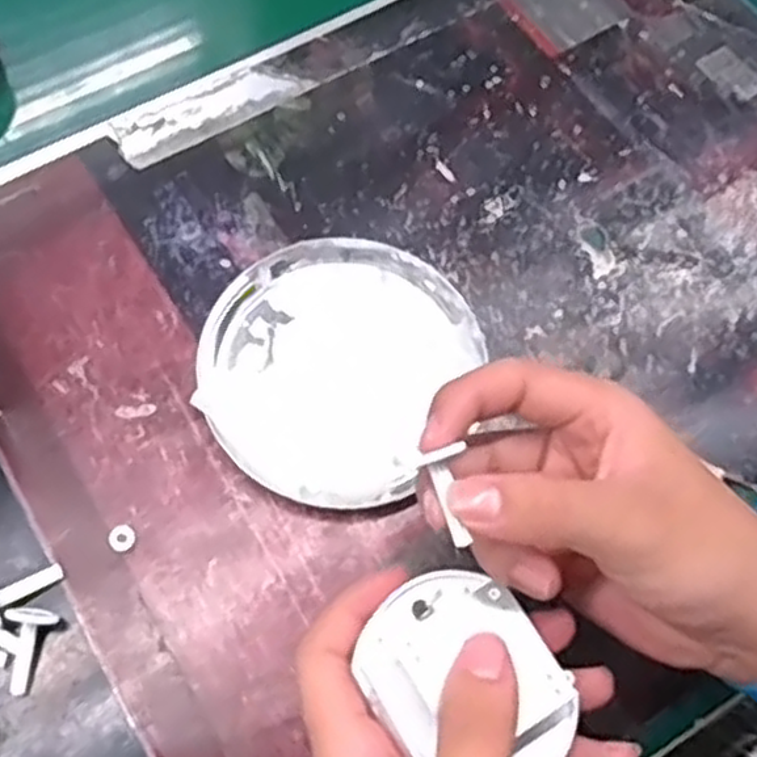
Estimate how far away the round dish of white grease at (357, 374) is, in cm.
41.1
